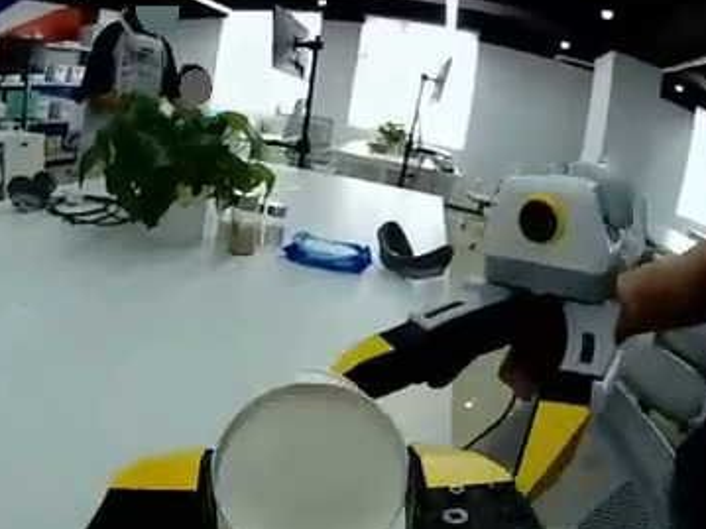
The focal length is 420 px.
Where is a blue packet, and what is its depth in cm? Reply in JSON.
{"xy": [309, 250], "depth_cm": 82.0}
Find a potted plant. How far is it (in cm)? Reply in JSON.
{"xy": [170, 158], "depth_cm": 69.0}
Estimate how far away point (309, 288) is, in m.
0.720
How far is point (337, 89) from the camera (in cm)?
548.0
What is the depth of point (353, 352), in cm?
20.1
